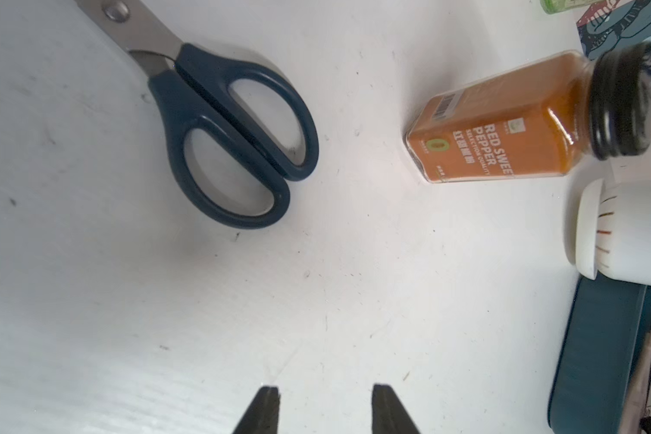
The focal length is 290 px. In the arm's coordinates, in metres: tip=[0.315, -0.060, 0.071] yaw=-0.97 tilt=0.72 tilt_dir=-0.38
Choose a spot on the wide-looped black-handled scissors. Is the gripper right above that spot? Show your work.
Wide-looped black-handled scissors: at (189, 86)
Going straight down, the gripper lands at: (255, 331)
Error right in the image ≈ -0.026 m
Error up in the image ≈ 0.103 m
Image right, in the arm's axes = (cos(yaw), sin(yaw)) = (cos(-0.97), sin(-0.97)) = (0.565, -0.825)
Image up, in the arm's axes = (-sin(yaw), cos(yaw)) = (0.825, 0.565)
Move = error right × image right + error up × image up = -0.026 × (0.565, -0.825) + 0.103 × (0.825, 0.565) = (0.070, 0.080) m
Target = tip + move = (0.315, -0.060) + (0.070, 0.080) = (0.385, 0.020) m
Distance to move = √(0.070² + 0.080²) = 0.106 m
Lined up (within 0.02 m)? 0.106 ≥ 0.02, so no
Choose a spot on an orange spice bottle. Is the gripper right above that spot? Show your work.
Orange spice bottle: at (517, 125)
Going straight down, the gripper lands at: (255, 331)
Error right in the image ≈ 0.101 m
Error up in the image ≈ 0.093 m
Image right, in the arm's axes = (cos(yaw), sin(yaw)) = (cos(-0.97), sin(-0.97)) = (0.565, -0.825)
Image up, in the arm's axes = (-sin(yaw), cos(yaw)) = (0.825, 0.565)
Move = error right × image right + error up × image up = 0.101 × (0.565, -0.825) + 0.093 × (0.825, 0.565) = (0.134, -0.031) m
Target = tip + move = (0.315, -0.060) + (0.134, -0.031) = (0.449, -0.091) m
Distance to move = √(0.134² + (-0.031)²) = 0.138 m
Lined up (within 0.02 m)? 0.138 ≥ 0.02, so no
